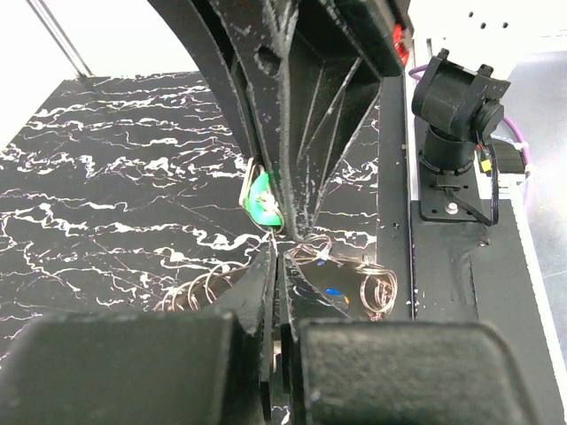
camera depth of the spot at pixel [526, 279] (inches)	14.3
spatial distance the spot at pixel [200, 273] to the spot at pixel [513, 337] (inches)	13.7
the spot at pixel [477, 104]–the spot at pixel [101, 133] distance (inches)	24.1
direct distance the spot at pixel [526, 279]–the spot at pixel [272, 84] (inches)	15.0
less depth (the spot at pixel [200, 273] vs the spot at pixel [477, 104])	spot at pixel [477, 104]
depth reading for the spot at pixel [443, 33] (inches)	24.9
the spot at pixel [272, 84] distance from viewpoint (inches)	4.3
